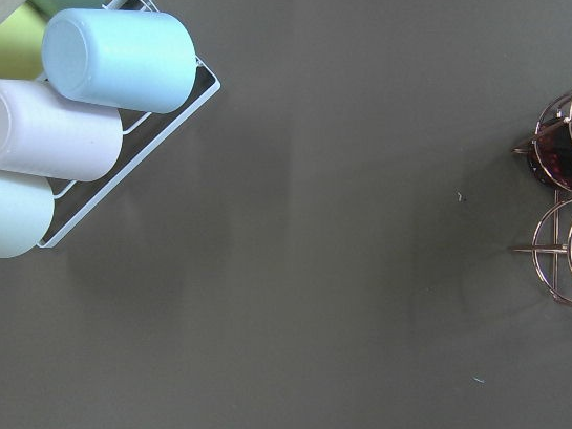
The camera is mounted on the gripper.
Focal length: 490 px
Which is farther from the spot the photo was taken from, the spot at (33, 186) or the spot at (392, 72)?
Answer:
the spot at (392, 72)
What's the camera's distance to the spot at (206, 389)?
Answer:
45.3 cm
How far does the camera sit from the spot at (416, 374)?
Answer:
43.6 cm
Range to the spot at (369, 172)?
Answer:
45.4 cm
